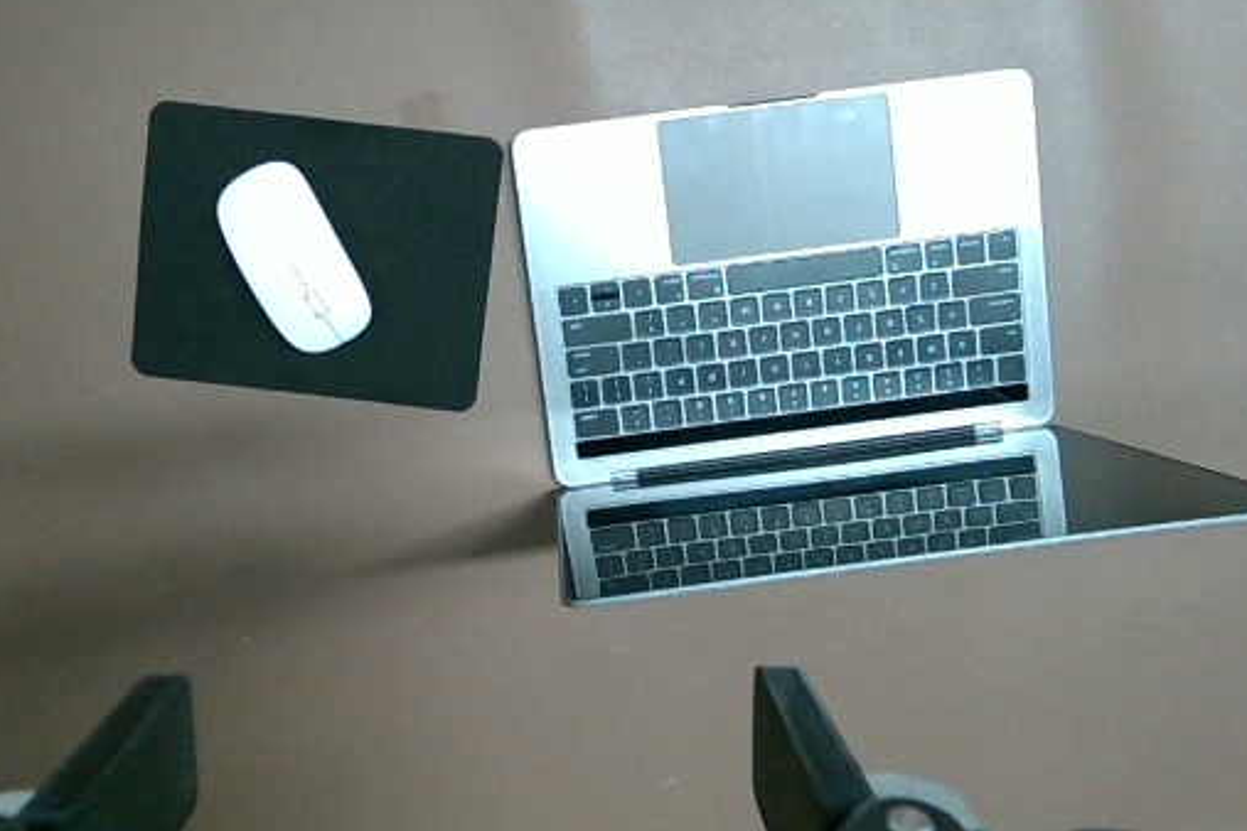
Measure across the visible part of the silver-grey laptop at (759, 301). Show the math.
Actual span ≈ 30.2 cm
Opposite edges: (537, 330), (1044, 264)
Span in the image = √((1044 − 537)² + (330 − 264)²) = 511 px
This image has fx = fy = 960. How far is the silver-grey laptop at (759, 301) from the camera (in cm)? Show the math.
Distance from the camera = focal length × actual span / span in the image = 960 × 30.2 / 511 = 56.7 cm
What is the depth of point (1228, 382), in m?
0.57
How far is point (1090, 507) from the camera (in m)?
0.41
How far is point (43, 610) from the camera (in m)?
0.58
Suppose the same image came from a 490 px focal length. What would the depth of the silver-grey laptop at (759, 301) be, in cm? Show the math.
Distance from the camera = focal length × actual span / span in the image = 490 × 30.2 / 511 = 29.0 cm
